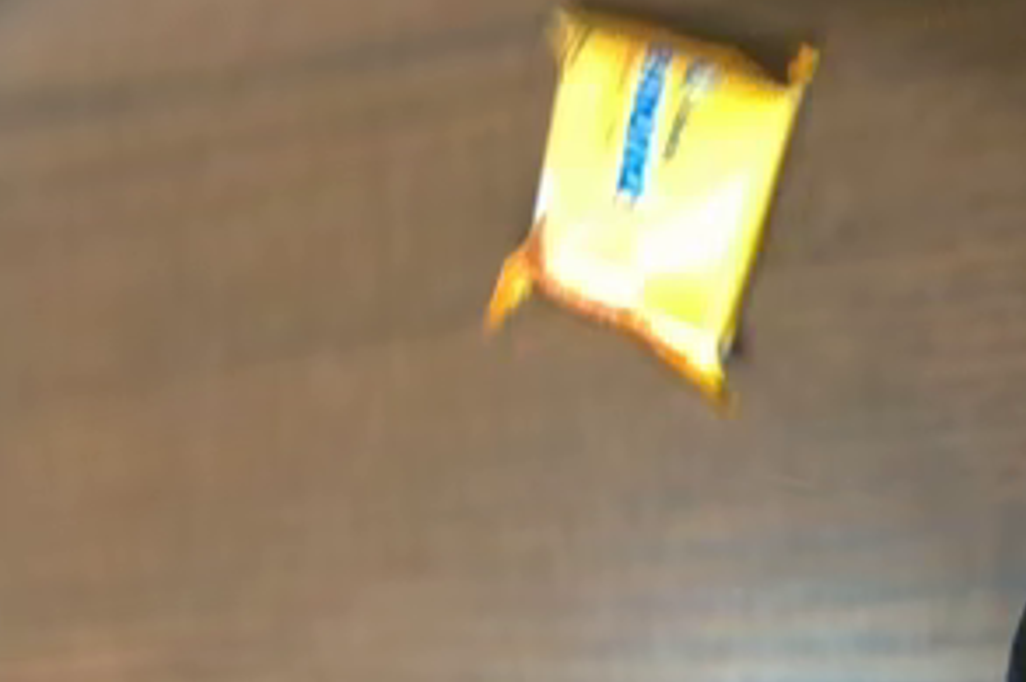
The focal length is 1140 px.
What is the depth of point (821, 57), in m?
0.251
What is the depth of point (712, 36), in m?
0.261
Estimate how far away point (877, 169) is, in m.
0.245
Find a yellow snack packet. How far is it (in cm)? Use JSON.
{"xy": [674, 117], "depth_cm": 23.5}
